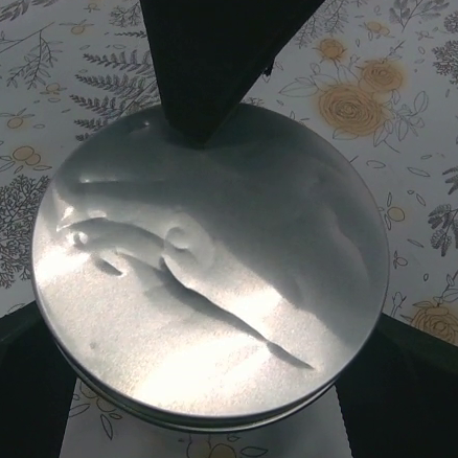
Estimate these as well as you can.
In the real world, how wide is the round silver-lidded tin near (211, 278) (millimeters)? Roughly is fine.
79
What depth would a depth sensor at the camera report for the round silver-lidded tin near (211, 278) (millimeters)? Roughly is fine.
89
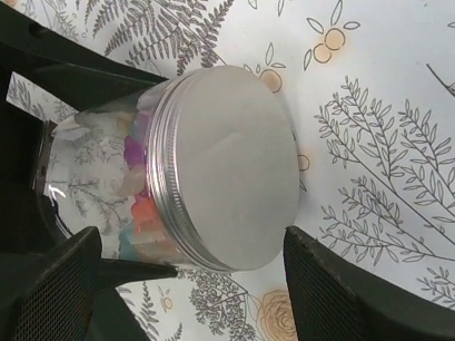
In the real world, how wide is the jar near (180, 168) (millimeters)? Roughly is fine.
75
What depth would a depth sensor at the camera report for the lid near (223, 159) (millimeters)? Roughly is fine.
166
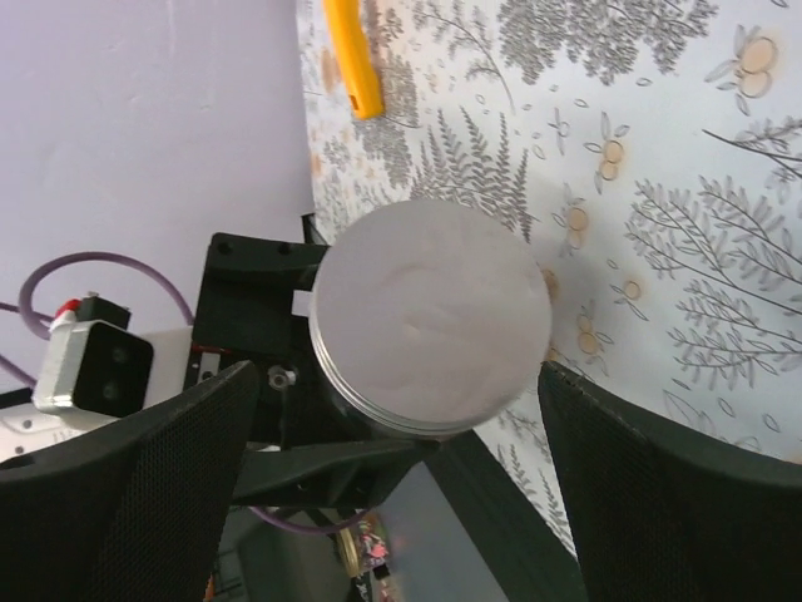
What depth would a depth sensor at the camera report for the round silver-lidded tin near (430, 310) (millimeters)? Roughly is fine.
167
